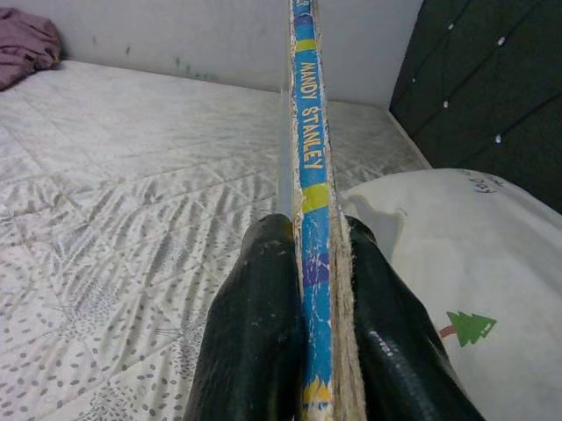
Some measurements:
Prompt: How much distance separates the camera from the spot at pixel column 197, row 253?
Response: In camera coordinates, the spot at pixel column 197, row 253 has a depth of 597 millimeters.

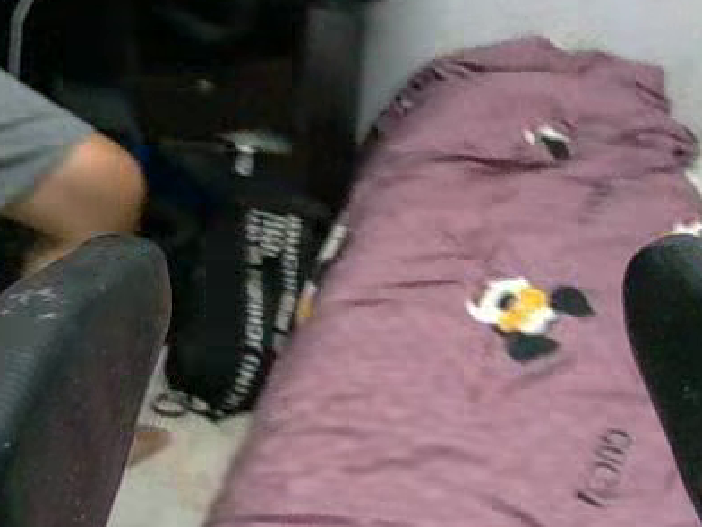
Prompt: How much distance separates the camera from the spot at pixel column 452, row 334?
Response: In camera coordinates, the spot at pixel column 452, row 334 has a depth of 754 millimeters.

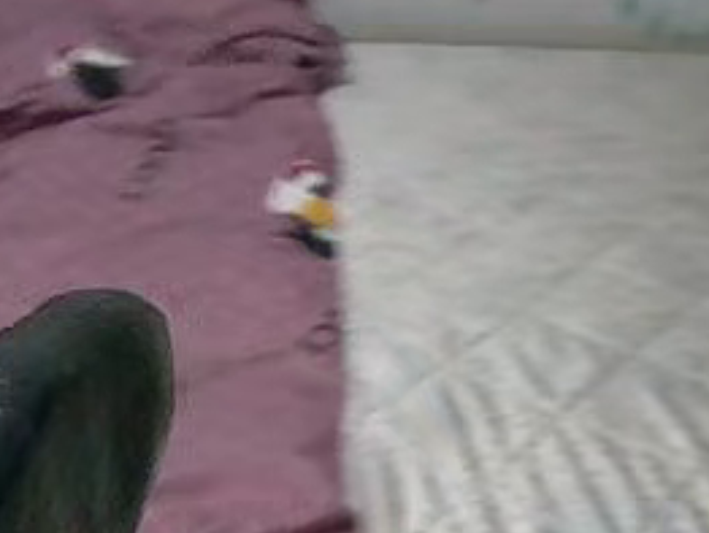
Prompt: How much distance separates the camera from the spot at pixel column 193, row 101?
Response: In camera coordinates, the spot at pixel column 193, row 101 has a depth of 1027 millimeters.

